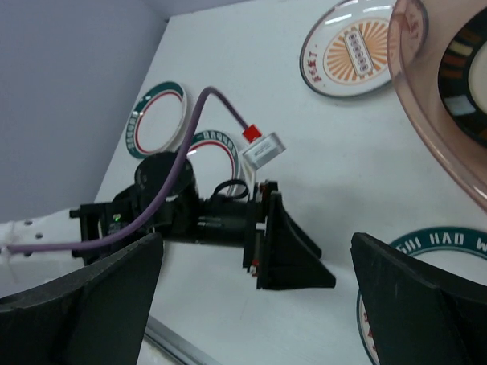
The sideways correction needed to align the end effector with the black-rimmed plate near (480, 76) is 0.266 m right.
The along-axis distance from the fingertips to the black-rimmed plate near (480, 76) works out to 0.263 m.
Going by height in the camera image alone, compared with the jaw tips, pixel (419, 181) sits higher.
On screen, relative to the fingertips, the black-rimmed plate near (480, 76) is higher.
